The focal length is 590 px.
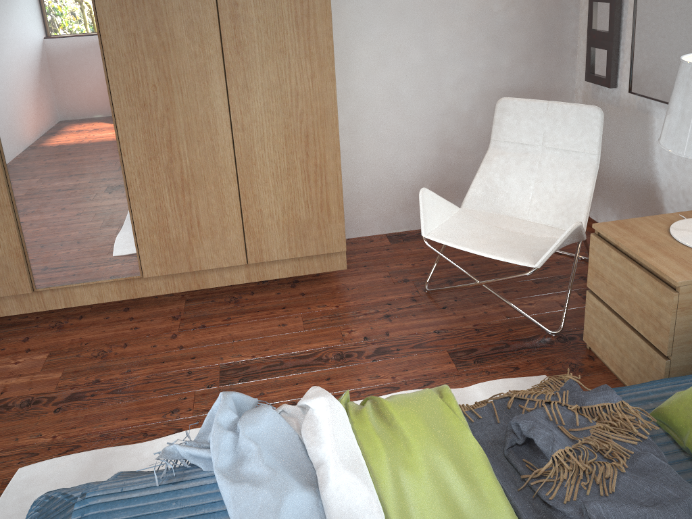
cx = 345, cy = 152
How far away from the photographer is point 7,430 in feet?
6.55

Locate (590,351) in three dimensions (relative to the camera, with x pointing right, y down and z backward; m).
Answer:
(0.92, 0.75, -2.22)

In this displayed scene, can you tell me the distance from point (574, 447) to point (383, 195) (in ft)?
6.60

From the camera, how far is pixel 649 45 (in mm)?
2579

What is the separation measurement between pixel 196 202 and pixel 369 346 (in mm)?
914

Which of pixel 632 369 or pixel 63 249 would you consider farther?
pixel 63 249

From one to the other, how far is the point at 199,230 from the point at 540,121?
5.27 feet

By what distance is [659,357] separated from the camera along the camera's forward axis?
70.9 inches

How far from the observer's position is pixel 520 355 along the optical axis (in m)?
2.22

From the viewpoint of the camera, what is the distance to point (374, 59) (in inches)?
119

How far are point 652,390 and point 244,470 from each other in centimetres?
109

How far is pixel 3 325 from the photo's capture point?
2.63m

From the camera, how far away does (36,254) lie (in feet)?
7.89

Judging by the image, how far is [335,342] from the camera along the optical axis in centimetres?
236

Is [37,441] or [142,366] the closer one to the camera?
[37,441]

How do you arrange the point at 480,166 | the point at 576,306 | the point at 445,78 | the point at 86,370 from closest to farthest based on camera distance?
the point at 86,370 → the point at 576,306 → the point at 480,166 → the point at 445,78

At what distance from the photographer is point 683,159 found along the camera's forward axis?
2.50 m

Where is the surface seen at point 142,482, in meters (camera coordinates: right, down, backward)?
(-0.48, 0.78, -1.40)

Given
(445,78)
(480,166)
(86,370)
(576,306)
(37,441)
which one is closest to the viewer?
(37,441)

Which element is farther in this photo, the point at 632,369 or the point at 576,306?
the point at 576,306

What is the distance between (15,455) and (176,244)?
90 centimetres

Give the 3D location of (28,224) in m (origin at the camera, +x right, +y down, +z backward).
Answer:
(-1.27, 0.29, -2.36)

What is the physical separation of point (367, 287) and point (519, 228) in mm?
746
